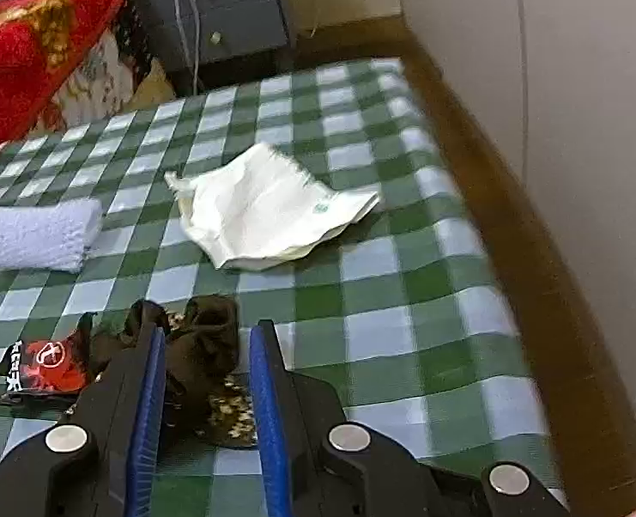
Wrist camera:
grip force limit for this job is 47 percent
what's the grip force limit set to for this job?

47 percent

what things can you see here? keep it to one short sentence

a crumpled white item, a rolled pale cloth, a dark brown patterned cloth and a red and black packet on a checkered cover.

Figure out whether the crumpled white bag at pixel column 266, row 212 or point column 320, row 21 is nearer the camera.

the crumpled white bag at pixel column 266, row 212

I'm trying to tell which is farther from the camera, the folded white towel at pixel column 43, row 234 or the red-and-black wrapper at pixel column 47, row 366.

the folded white towel

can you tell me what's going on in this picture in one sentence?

a gripper with blue-lined fingers is reaching over a green and white checkered surface with a few cloth-like items and a small packet on it.

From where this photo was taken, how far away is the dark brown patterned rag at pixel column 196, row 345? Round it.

23 centimeters

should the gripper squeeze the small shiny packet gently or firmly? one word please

gently

